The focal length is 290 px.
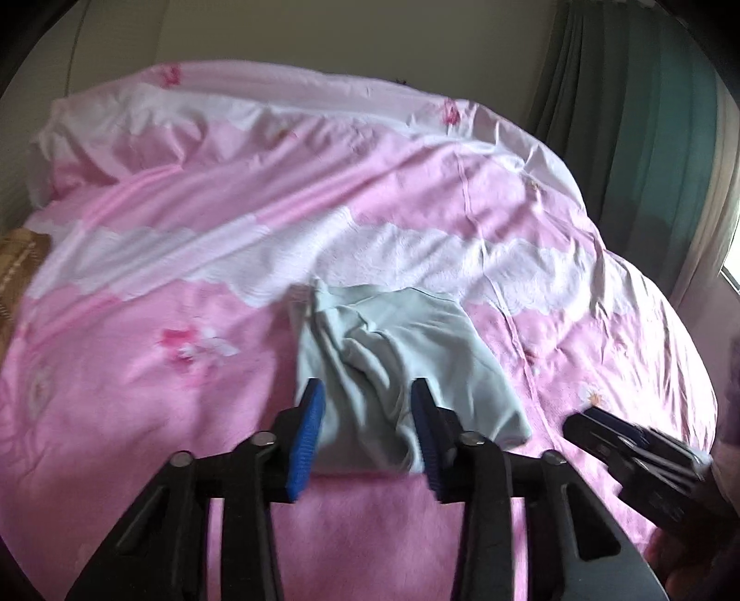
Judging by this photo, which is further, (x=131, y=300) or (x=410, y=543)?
(x=131, y=300)

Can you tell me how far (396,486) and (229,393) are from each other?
0.132 metres

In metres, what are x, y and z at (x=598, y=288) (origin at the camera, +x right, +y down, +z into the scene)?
(0.419, -0.048, 0.387)

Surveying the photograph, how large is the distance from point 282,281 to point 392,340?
132 millimetres

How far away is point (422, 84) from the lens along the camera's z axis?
1.524m

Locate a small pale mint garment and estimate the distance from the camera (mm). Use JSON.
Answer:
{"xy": [397, 365], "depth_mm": 203}

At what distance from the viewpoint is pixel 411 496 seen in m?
0.156

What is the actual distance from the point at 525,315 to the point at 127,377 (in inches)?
16.89

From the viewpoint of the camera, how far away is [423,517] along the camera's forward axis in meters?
0.145

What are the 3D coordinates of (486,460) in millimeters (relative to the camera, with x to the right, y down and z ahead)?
(33, 40, 66)

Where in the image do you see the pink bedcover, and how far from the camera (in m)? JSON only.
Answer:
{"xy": [161, 416], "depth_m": 0.149}

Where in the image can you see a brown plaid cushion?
(18, 259)

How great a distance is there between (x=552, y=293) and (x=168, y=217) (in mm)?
562

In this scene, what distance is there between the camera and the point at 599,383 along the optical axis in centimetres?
28.0

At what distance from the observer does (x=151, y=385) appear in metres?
0.159

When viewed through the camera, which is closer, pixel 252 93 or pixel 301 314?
pixel 301 314

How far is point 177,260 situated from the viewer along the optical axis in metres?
0.245

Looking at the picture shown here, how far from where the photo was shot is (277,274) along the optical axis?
276 millimetres

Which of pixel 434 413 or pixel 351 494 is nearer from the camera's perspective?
pixel 434 413

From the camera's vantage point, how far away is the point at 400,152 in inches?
17.07
